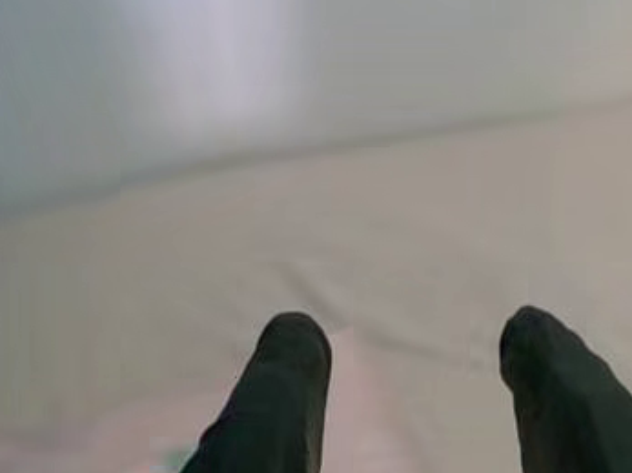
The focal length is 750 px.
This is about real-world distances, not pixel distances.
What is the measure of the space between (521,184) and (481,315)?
0.794ft

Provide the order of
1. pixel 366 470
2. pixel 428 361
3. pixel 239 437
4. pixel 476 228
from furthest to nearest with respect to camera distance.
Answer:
pixel 476 228
pixel 428 361
pixel 366 470
pixel 239 437

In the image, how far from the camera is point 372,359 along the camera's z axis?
68.3 cm

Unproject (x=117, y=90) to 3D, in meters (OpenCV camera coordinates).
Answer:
(-0.225, -0.167, 0.862)

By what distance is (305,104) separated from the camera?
3.100 ft

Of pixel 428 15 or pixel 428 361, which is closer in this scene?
pixel 428 361

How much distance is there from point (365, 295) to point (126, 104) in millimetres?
364

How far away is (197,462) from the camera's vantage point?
0.074 meters

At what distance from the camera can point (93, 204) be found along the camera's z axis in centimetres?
89.3

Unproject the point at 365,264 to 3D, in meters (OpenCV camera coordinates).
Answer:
(0.053, 0.030, 0.788)

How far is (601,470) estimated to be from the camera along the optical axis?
0.070 m

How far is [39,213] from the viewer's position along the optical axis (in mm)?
882

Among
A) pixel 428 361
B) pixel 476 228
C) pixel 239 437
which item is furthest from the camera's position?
pixel 476 228

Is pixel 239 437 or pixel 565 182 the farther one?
pixel 565 182

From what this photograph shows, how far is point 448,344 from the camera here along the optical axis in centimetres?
69.0

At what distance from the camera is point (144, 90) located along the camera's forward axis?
0.872 metres

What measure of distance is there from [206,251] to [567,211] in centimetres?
41.4

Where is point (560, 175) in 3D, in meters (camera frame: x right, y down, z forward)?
(0.306, -0.076, 0.914)

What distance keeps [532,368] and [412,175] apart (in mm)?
836

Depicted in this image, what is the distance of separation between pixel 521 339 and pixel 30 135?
0.845 metres

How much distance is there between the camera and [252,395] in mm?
82

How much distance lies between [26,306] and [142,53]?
12.05 inches
